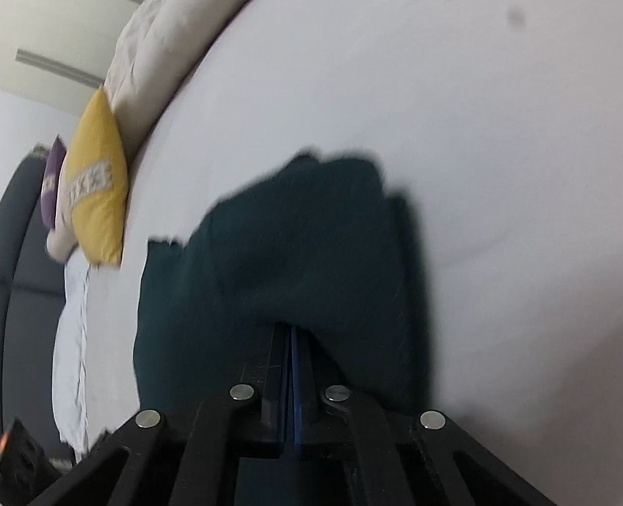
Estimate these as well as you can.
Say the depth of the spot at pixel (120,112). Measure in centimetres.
57.1 centimetres
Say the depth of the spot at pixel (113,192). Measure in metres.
0.617 metres
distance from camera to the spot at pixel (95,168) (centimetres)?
58.5 centimetres
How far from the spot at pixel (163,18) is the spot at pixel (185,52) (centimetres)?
9.8 centimetres
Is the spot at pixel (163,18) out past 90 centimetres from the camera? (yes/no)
no
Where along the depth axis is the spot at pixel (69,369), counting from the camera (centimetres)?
92.2 centimetres
